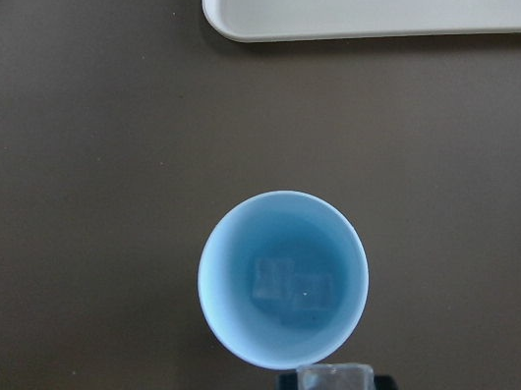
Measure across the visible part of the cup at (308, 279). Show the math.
True size ≈ 7.5 cm
Opposite edges: (199, 279), (368, 279)
Size in the image = 368 − 199 = 169 px
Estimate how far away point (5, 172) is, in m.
0.317
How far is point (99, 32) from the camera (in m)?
0.344
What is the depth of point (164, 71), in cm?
33.1
